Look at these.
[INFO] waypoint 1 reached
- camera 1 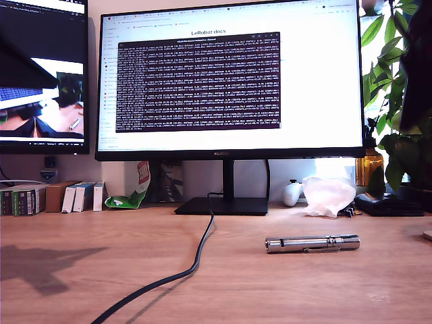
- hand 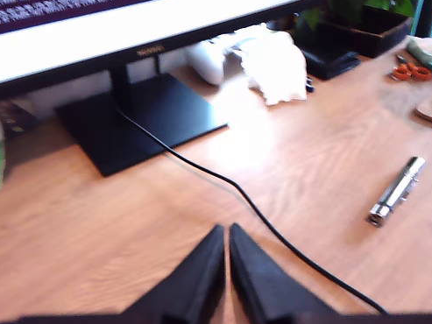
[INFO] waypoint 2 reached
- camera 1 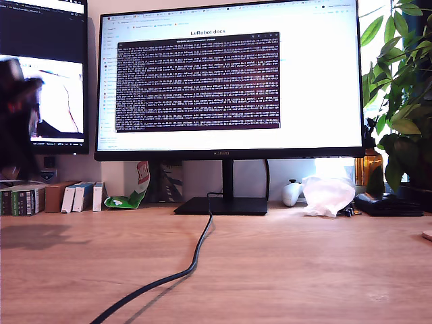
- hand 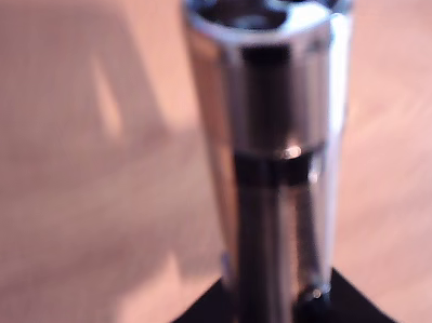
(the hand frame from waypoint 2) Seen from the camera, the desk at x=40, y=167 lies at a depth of 21.0cm.
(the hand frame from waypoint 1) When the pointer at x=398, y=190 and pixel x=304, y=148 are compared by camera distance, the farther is pixel x=304, y=148.
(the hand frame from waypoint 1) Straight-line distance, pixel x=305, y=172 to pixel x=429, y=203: 12.7cm.
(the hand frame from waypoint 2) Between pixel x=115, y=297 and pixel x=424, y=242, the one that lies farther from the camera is pixel x=424, y=242.
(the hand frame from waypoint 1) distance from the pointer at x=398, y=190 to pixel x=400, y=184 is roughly 1.1cm
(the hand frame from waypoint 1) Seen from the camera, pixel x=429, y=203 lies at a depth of 40.5cm.
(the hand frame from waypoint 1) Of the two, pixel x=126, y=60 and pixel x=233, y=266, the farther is pixel x=126, y=60.
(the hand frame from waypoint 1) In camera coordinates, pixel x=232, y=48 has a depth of 60.2cm.
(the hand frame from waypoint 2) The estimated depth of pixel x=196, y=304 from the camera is 10.2cm.
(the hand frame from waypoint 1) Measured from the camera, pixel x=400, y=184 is 40.4cm away.
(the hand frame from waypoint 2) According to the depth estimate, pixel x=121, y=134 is 22.1cm from the camera.
